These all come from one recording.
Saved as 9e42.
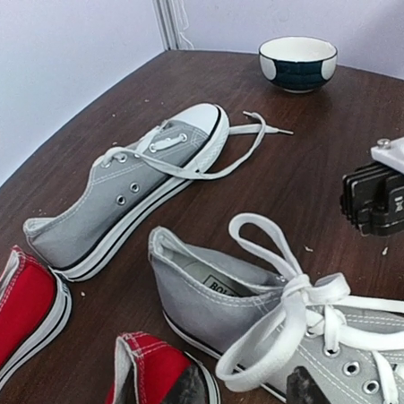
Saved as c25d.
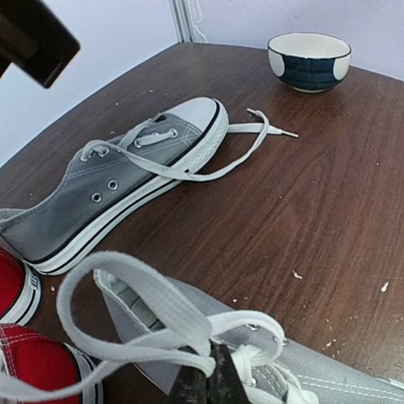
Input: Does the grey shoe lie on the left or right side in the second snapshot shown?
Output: left
